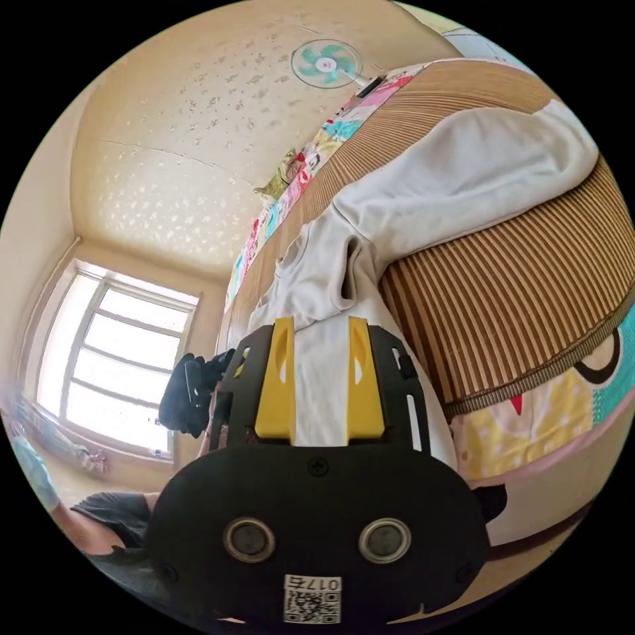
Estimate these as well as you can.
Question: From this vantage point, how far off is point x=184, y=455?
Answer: Estimated at 134.0 centimeters.

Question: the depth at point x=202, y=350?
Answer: Around 184.0 centimeters.

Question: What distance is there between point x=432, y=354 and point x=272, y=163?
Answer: That's roughly 176.5 centimeters.

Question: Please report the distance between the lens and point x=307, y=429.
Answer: I'd say 26.6 centimeters.

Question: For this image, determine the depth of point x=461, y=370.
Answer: 13.7 centimeters.

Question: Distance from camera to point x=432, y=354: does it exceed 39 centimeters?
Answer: Nope

